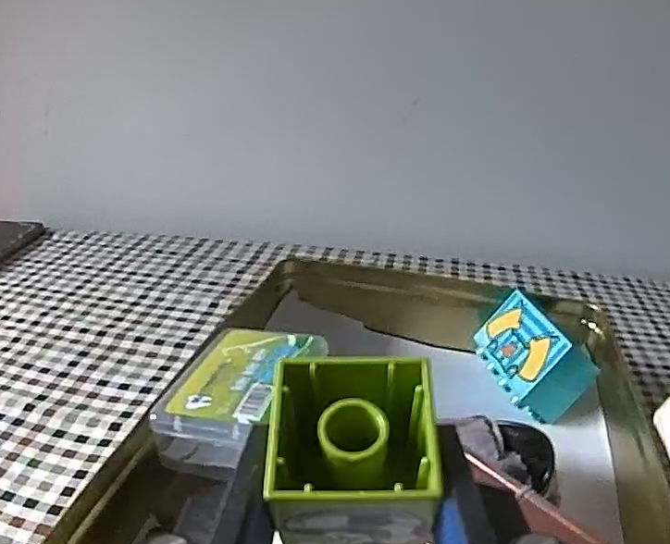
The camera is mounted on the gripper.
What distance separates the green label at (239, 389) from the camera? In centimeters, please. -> I'd say 20.6 cm.
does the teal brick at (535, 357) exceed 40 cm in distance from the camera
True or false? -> False
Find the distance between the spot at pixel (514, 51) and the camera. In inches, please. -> 17.1 in.
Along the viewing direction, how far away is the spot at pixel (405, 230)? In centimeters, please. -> 50.4 cm, roughly.
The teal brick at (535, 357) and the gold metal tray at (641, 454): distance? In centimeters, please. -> Close to 7.5 cm.
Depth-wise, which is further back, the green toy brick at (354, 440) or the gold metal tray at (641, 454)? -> It would be the gold metal tray.
